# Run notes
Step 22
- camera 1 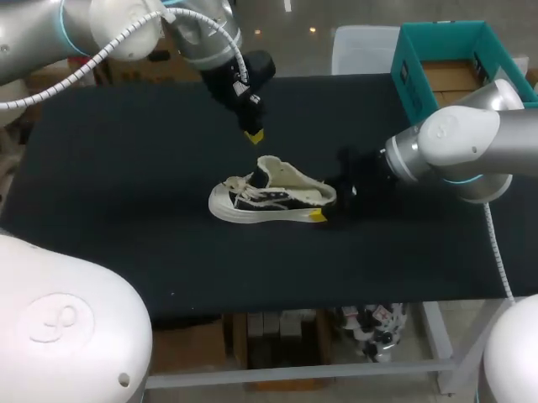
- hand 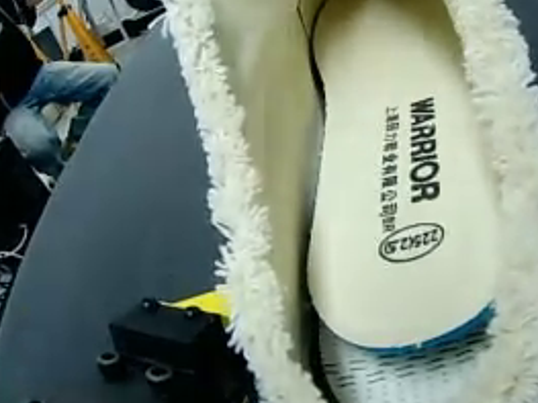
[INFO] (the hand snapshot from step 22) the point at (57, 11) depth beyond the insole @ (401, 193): 2670 mm.
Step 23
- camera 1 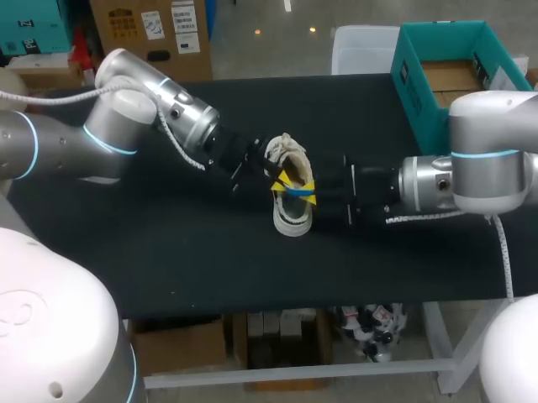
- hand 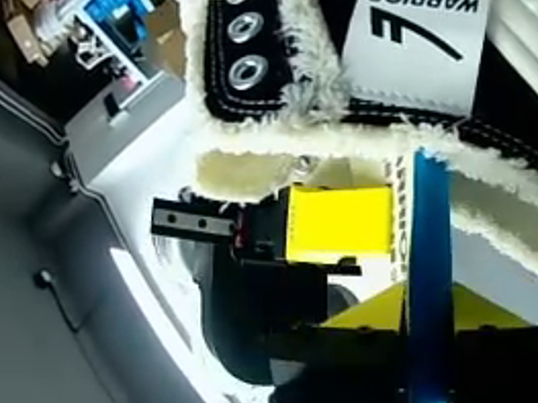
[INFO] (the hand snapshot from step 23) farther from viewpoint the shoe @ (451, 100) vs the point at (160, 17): The point at (160, 17).
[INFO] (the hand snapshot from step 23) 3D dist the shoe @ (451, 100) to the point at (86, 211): 3616 mm.
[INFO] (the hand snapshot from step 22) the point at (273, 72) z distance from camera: 116 mm.
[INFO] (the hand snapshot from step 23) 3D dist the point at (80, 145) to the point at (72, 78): 545 mm.
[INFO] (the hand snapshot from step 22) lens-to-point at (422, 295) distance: 81 mm.
